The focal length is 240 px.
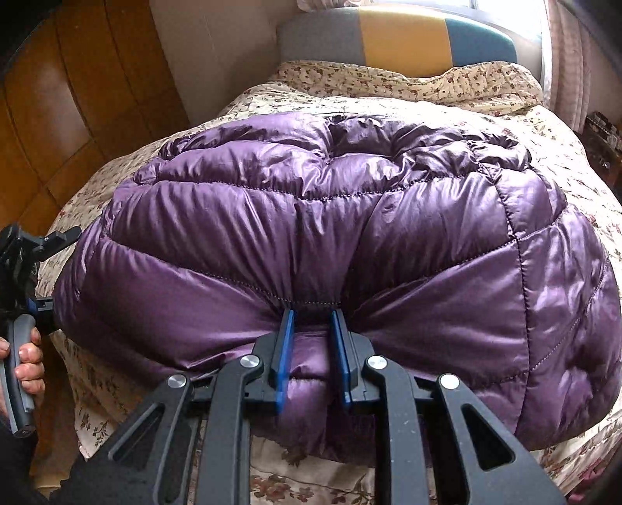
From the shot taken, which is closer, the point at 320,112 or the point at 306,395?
the point at 306,395

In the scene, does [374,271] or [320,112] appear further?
[320,112]

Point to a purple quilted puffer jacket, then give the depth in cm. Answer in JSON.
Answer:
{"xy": [331, 241], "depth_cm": 11.9}

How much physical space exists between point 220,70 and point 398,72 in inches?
43.02

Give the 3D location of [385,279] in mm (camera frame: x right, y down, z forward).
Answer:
(37, 9, 112)

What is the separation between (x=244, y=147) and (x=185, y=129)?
1.766m

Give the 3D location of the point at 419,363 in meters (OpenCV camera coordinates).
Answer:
(0.051, 0.047, 0.095)

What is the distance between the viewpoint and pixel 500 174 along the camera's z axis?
0.112 metres

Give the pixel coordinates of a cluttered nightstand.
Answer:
(599,128)

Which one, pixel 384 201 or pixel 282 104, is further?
pixel 282 104

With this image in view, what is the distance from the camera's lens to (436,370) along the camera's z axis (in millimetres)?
90

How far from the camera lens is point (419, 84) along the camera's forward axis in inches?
24.76

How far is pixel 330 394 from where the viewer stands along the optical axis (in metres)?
0.084

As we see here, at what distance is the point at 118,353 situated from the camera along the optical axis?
0.105 meters

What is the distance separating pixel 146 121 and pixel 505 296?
1.728 m

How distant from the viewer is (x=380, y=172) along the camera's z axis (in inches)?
5.15

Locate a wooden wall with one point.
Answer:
(70, 97)

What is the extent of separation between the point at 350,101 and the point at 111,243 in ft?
2.130

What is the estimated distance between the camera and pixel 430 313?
0.098 meters

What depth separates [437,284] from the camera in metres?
0.100
